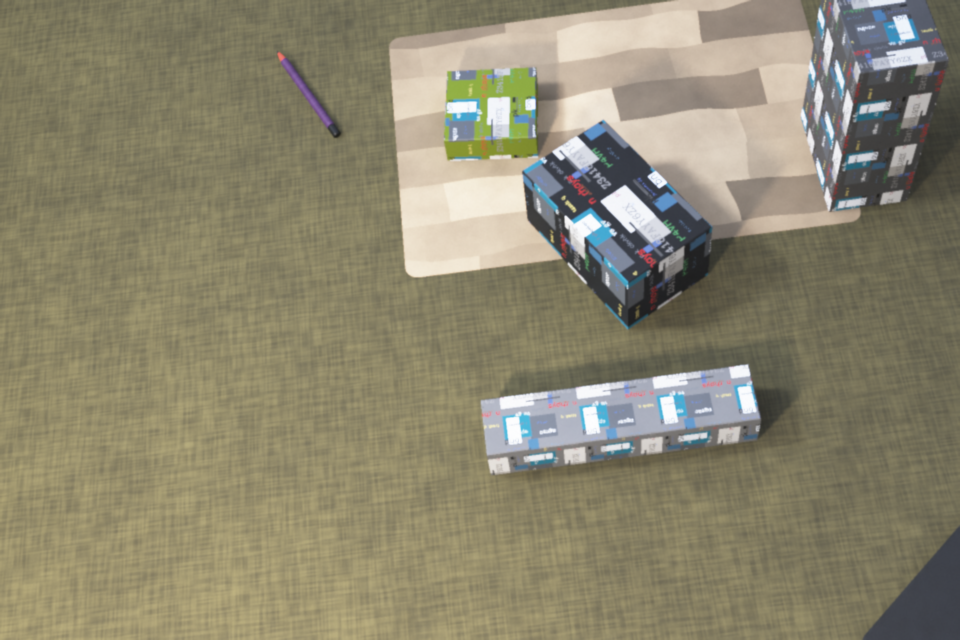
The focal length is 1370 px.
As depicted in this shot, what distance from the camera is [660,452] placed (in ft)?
3.23

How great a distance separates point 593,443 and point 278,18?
52.4 centimetres

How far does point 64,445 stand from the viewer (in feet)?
3.39

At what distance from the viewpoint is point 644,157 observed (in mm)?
1119

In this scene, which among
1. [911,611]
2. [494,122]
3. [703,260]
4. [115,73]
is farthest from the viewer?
[115,73]

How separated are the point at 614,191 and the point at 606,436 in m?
0.19

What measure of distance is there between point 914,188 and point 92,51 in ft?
2.38

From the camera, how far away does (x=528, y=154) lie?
1.12 metres

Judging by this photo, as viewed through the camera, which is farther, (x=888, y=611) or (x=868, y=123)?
(x=868, y=123)

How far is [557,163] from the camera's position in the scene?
3.413ft

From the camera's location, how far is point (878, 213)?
107.1 cm

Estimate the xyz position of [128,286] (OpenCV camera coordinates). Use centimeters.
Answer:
(-28.4, -2.7, 110.3)

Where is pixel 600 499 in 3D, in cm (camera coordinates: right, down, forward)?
(8.6, 12.8, 97.1)

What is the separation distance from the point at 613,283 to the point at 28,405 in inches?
18.08

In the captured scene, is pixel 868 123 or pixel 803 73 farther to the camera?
pixel 803 73

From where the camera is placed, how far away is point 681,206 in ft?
3.31

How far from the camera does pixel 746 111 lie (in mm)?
1133
